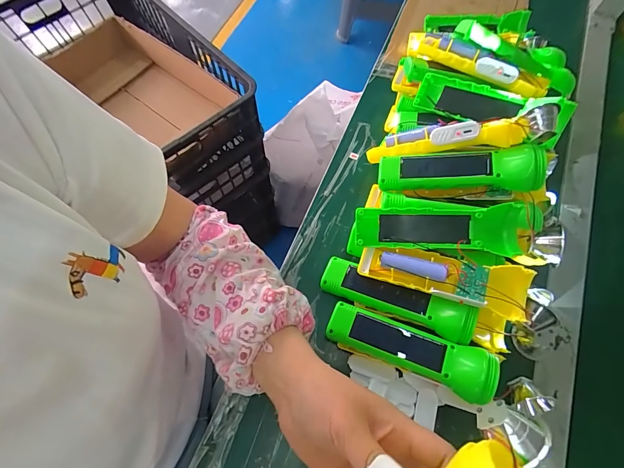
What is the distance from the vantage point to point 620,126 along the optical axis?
0.498 meters

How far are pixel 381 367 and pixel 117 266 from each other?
26.9 cm

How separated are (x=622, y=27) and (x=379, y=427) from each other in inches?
29.73

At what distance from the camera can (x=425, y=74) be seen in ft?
1.307

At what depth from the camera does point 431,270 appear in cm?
32.6

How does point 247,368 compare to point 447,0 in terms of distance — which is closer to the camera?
point 247,368

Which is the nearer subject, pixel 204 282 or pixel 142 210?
pixel 142 210

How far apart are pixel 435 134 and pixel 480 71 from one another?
0.122 meters

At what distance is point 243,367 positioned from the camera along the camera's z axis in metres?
0.271

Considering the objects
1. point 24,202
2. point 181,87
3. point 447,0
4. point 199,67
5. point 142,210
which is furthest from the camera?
point 181,87

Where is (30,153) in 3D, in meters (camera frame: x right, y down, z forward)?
(-0.151, -0.043, 0.178)

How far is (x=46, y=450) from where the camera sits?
7.50 inches

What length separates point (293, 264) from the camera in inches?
16.08

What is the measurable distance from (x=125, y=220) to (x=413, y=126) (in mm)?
319

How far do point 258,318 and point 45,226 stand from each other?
155mm

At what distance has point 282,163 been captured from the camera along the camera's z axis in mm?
986

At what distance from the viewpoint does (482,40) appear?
1.249ft

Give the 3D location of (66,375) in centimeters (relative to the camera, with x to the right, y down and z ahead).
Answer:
(-14.9, 8.6, 20.2)

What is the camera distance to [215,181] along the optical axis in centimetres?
73.6

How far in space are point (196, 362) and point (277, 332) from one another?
7.79 inches

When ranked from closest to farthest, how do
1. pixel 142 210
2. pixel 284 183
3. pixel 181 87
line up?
pixel 142 210
pixel 181 87
pixel 284 183

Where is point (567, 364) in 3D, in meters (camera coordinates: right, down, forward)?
(0.276, 0.141, 0.359)

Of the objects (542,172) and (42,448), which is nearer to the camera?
(42,448)
